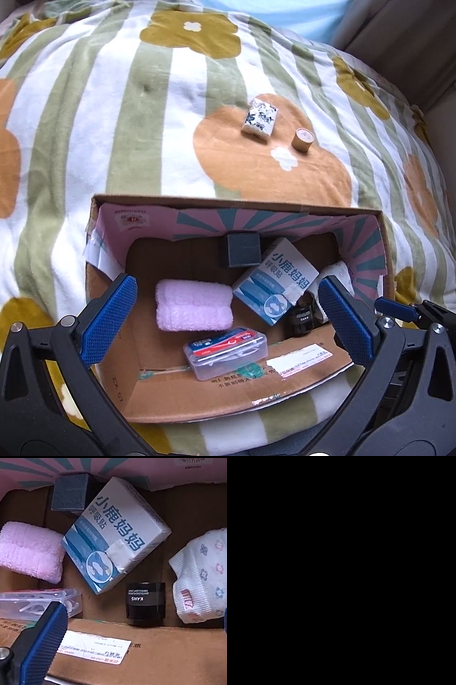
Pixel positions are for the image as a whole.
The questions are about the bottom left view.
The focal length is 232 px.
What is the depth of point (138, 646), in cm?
15.6
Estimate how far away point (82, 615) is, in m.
0.218
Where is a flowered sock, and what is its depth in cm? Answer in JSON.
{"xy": [210, 576], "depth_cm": 16.5}
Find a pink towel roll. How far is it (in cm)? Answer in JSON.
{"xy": [29, 551], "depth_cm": 21.1}
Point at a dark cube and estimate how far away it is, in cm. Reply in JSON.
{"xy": [71, 493], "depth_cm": 20.4}
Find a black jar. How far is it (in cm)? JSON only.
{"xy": [146, 602], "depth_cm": 18.5}
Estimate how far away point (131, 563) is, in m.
0.186
